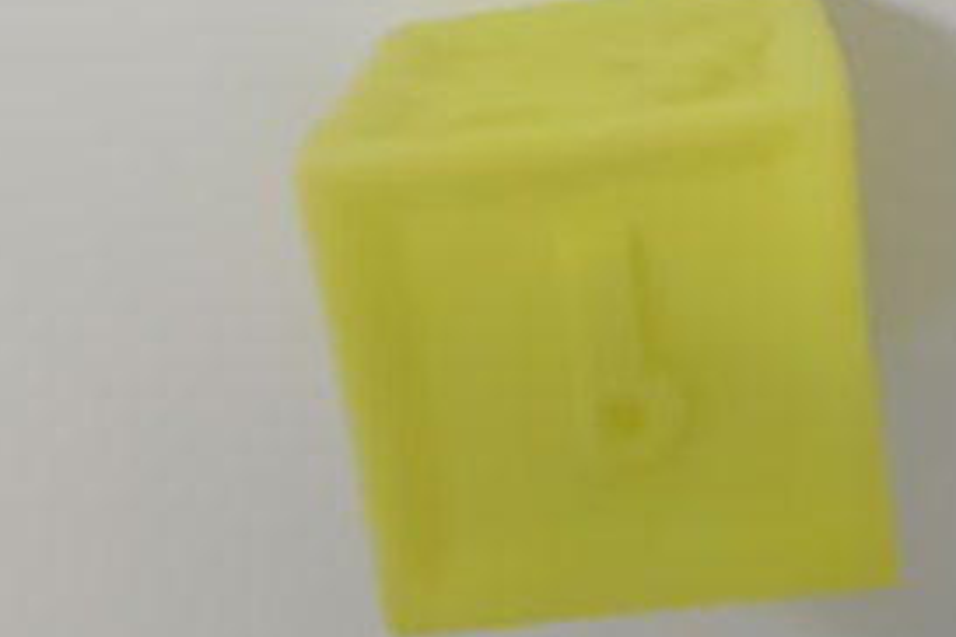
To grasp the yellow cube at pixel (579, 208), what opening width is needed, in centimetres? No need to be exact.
I'd estimate 5 cm.
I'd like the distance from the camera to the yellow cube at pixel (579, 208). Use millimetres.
170 mm or so.
